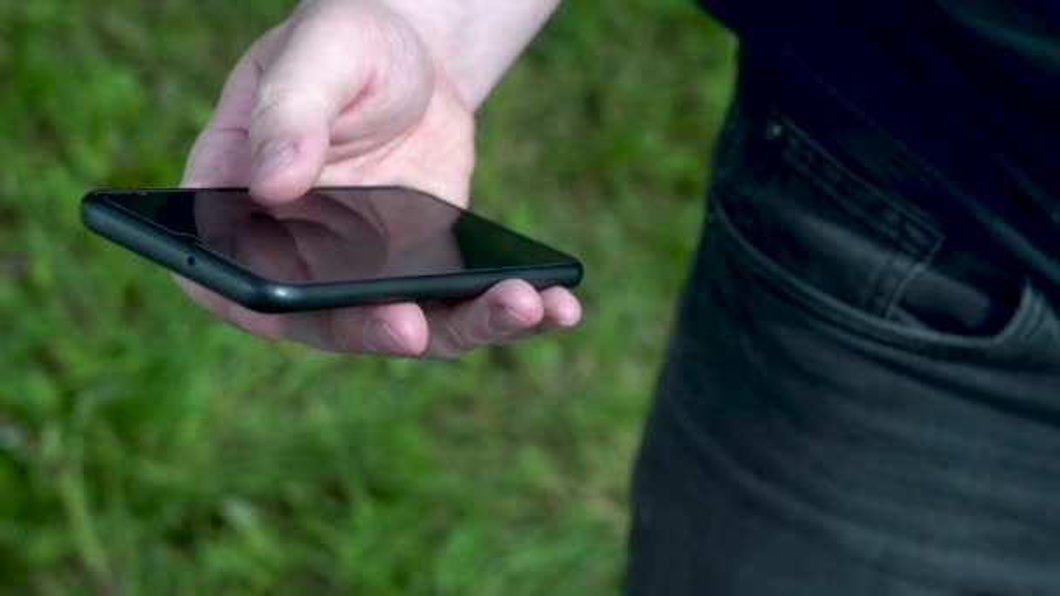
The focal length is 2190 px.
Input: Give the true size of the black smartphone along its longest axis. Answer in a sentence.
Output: The longest side of the black smartphone is approximately 15.3 cm.
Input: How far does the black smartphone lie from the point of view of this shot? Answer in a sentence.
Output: The black smartphone is at a depth of 68.1 cm.
